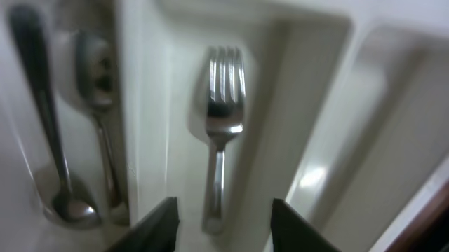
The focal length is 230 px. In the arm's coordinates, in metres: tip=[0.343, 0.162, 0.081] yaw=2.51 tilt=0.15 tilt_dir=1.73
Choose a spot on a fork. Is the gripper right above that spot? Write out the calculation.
Fork: at (226, 88)
Going straight down, the gripper lands at: (210, 117)
Error right in the image ≈ 0.012 m
Error up in the image ≈ 0.020 m
Image right, in the arm's axes = (cos(yaw), sin(yaw)) = (cos(2.51), sin(2.51)) = (-0.807, 0.590)
Image up, in the arm's axes = (-sin(yaw), cos(yaw)) = (-0.590, -0.807)
Move = error right × image right + error up × image up = 0.012 × (-0.807, 0.590) + 0.020 × (-0.590, -0.807) = (-0.021, -0.009) m
Target = tip + move = (0.343, 0.162) + (-0.021, -0.009) = (0.322, 0.153) m
Distance to move = √((-0.021)² + (-0.009)²) = 0.023 m
Lined up (within 0.02 m)? 0.023 ≥ 0.02, so no
